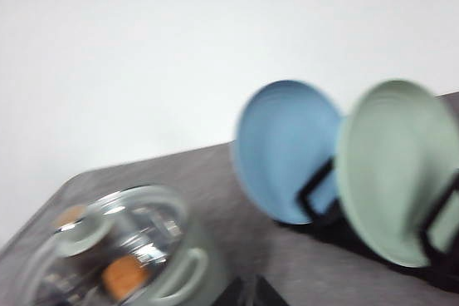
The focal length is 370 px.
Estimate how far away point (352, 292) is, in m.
0.44
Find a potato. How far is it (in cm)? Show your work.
Pixel: (125, 277)
Edge pixels: (107, 289), (139, 263)
Size in pixels = √((139 - 107)² + (289 - 263)²) = 41 px
Physical size ≈ 4.9 cm
Depth = focal length · physical size / size in pixels = 370 · 4.9 / 41 = 44.2 cm
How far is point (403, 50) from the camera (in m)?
0.64
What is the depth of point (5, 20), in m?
0.81
